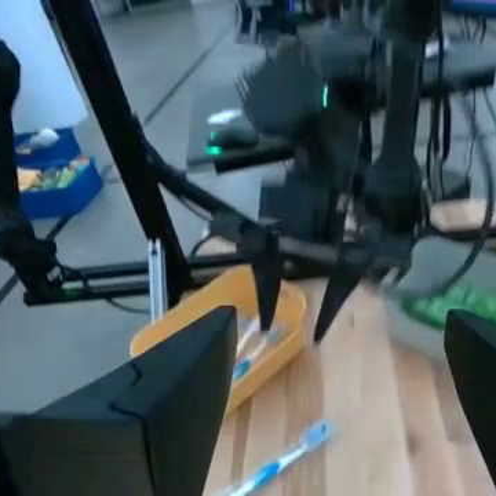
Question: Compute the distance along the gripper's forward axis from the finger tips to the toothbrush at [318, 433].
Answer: 0.302 m.

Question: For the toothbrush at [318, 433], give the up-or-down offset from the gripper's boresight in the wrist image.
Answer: 0.314 m down.

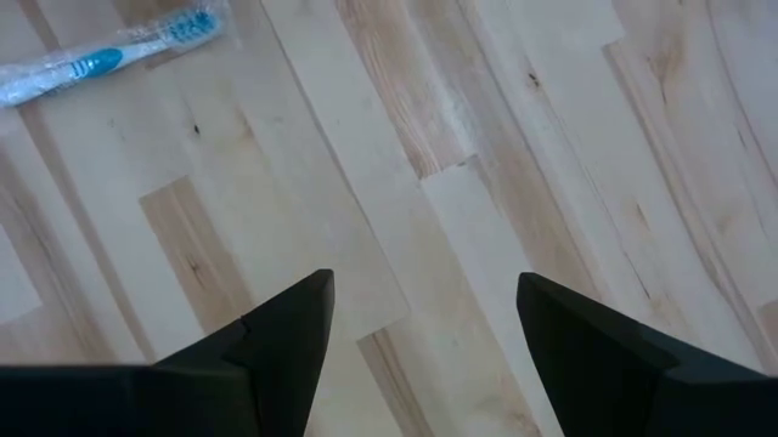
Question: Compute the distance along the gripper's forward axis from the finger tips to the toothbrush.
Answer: 0.188 m.

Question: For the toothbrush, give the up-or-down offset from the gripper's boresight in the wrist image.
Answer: 0.084 m up.

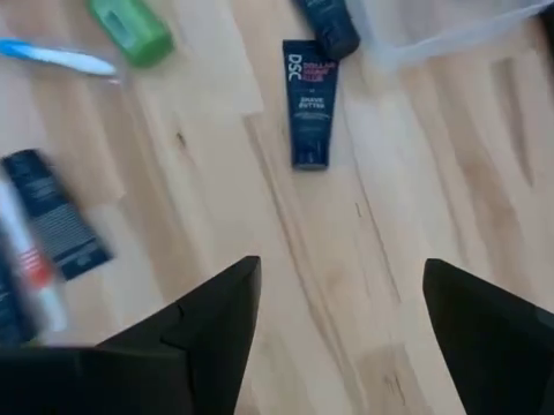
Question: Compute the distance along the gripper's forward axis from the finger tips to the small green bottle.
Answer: 0.201 m.

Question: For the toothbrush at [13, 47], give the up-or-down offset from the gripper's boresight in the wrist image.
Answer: 0.072 m up.

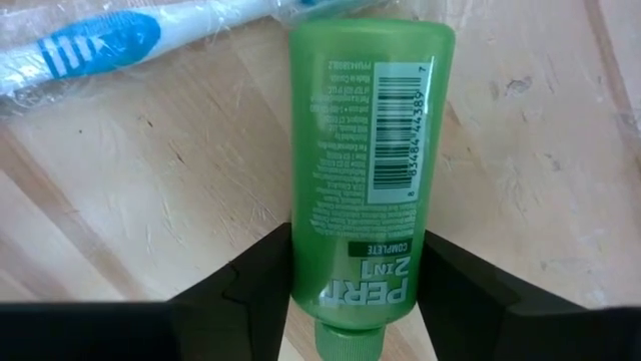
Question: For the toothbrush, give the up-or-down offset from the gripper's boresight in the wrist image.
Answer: 0.061 m up.

